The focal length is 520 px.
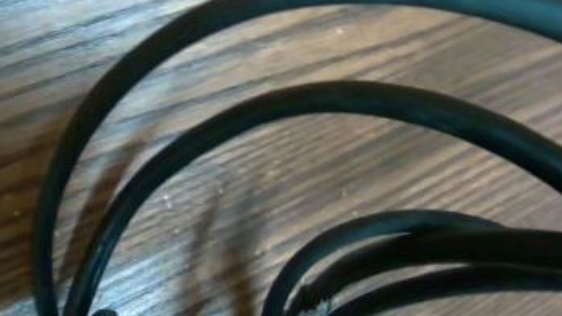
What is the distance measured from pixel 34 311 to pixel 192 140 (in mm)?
49

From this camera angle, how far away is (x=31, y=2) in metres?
0.096

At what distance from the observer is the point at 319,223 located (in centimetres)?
13.6

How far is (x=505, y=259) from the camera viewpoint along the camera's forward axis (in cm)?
7.4

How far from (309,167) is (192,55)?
1.61 inches

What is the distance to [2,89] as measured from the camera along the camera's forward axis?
0.313 ft

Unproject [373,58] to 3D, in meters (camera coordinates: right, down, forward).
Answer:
(0.023, -0.026, 0.138)

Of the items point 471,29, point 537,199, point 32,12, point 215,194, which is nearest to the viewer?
point 32,12

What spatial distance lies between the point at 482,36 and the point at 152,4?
9.7 centimetres

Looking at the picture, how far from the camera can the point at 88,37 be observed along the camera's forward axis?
0.102 meters

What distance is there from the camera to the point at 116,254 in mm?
111

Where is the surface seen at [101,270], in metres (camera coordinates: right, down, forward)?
(-0.037, 0.023, 0.104)

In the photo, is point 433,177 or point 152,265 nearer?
point 152,265

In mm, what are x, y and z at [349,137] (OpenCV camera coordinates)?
(17, -5, 137)

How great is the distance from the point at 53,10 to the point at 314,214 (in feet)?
0.256

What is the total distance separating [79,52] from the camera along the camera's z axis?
0.333 ft

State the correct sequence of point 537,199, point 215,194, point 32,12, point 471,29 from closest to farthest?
1. point 32,12
2. point 215,194
3. point 471,29
4. point 537,199

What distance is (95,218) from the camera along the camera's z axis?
0.108m

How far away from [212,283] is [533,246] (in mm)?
73

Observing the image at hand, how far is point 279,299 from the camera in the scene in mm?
118

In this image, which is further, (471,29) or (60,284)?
(471,29)

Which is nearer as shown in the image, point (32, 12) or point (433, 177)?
point (32, 12)
